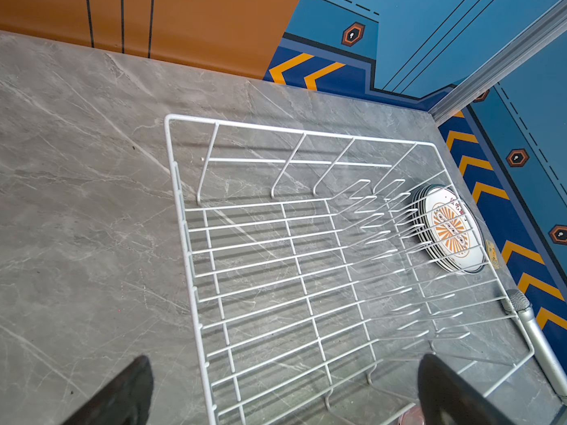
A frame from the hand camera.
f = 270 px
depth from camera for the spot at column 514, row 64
Roughly 67.6 cm.

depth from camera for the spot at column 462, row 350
Roughly 48.1 cm.

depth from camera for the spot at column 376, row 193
Roughly 53.0 cm.

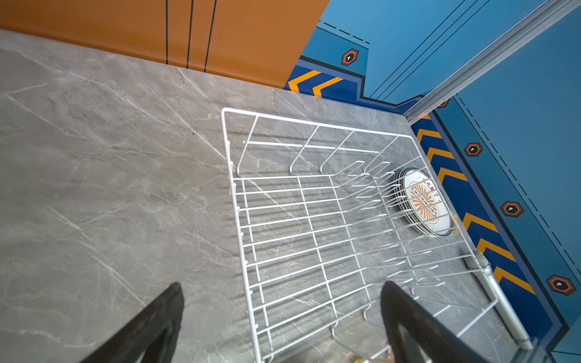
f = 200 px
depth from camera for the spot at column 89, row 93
Roughly 30.6 cm.

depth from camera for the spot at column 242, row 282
Roughly 29.3 cm.

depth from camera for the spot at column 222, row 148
Roughly 37.0 cm.

